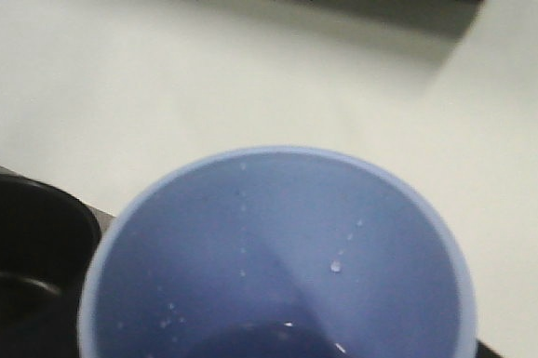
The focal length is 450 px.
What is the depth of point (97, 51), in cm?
49.4
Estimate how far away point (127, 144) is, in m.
0.523
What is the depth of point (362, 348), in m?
0.089
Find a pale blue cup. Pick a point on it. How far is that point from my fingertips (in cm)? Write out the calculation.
Where the fingertips would meet: pixel (282, 337), depth ~ 11.7 cm
Pale blue cup: pixel (277, 298), depth ~ 14.0 cm
Forward = object depth - fingertip depth = 14.0 - 11.7 = 2.3 cm
Right of the fingertips ~ -0.1 cm
Down from the fingertips ~ -0.6 cm
Total distance = sqrt(forward**2 + right**2 + down**2) = sqrt(2.3**2 + (-0.1)**2 + (-0.6)**2) = 2.4 cm
